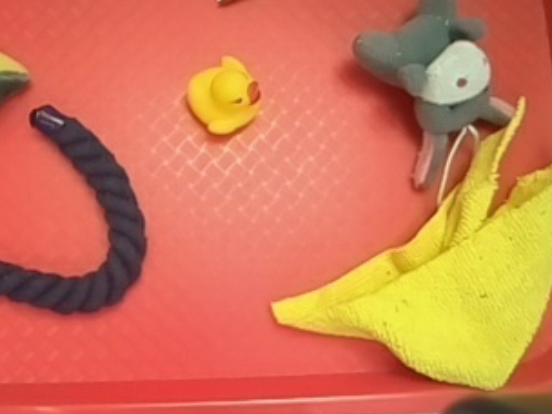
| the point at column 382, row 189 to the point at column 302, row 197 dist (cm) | 4 |
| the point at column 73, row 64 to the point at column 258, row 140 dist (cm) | 10 |
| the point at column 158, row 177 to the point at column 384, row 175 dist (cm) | 11 |
